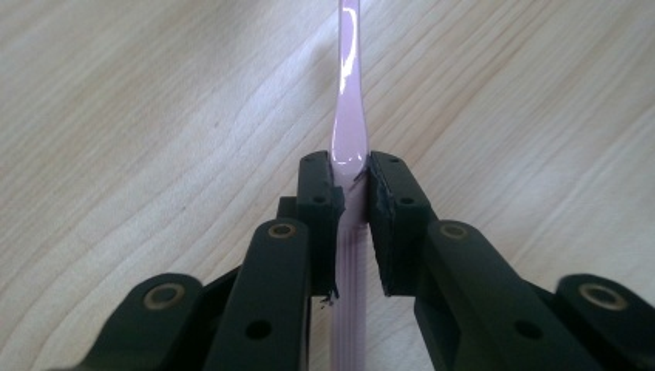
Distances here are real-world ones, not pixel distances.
The vector from pixel (x=635, y=283) to pixel (x=552, y=252) has a length of 51 mm.
The vector from pixel (x=357, y=115) to pixel (x=583, y=163) has a length of 147 mm.
The vector from pixel (x=383, y=248) to pixel (x=212, y=33) has a length of 130 mm.
From the viewpoint of this photo, pixel (x=357, y=115) is 99 mm away.
Measured from the camera, pixel (x=212, y=33) is 155 mm away.
The distance from the camera to pixel (x=510, y=133) comes out to 171 mm.
